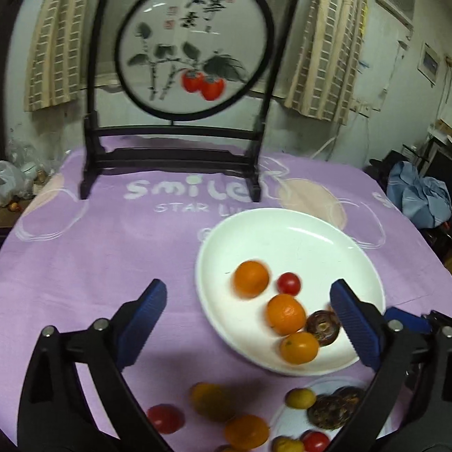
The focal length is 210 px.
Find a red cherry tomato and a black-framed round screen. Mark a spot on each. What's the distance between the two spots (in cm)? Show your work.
Red cherry tomato: at (289, 283), depth: about 23.8 cm
Black-framed round screen: at (192, 58), depth: about 26.8 cm
Difference in the image plane: about 36.6 cm
Depth difference = 26.8 - 23.8 = 3.0 cm
Straight-line distance = sqrt(difference in the image plane^2 + depth difference^2) = sqrt(36.6^2 + 3.0^2) = 36.7 cm
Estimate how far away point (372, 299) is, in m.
0.245
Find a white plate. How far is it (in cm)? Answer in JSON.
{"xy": [317, 236], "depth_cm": 33.7}
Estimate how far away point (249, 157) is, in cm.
42.7
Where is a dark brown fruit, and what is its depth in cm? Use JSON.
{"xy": [323, 328], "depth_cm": 19.9}
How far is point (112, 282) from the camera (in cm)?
21.1
